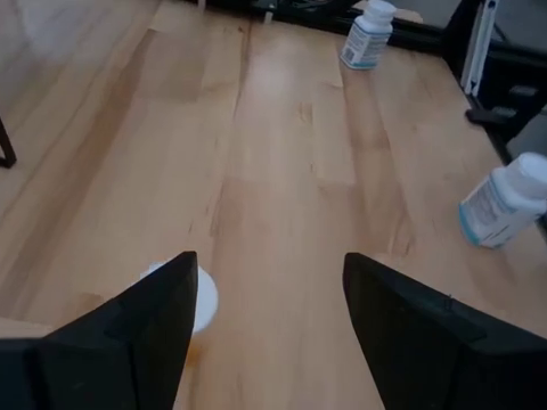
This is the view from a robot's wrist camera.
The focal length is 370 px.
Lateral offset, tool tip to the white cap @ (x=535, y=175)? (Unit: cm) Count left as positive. -22.8
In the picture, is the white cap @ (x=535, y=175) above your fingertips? yes
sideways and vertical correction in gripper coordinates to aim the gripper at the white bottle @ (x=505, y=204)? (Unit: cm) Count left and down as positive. -21.7, 5.0
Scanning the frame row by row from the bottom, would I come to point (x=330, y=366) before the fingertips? yes
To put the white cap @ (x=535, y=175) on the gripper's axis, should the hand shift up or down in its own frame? down
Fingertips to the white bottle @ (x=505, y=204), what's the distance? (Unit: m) 0.302
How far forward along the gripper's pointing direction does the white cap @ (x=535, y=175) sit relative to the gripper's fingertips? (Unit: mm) 194
